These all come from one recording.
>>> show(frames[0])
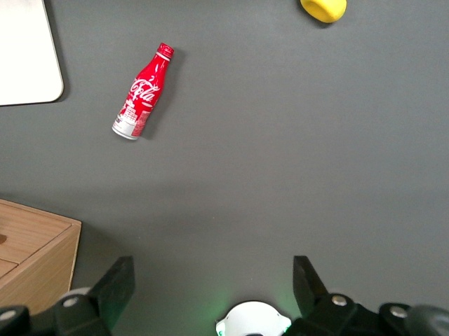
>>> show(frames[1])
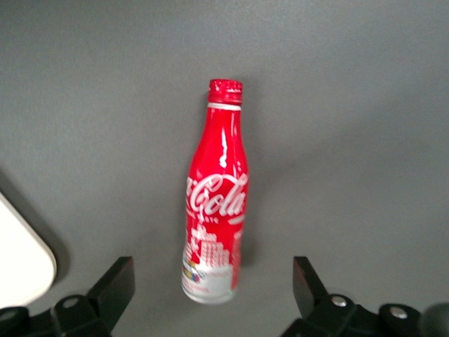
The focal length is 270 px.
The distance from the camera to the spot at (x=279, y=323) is 296 millimeters.
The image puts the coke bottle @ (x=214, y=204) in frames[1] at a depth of 208 millimeters.
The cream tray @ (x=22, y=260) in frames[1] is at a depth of 251 millimeters.
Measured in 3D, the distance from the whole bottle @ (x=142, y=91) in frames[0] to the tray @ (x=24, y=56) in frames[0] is 251 millimeters.
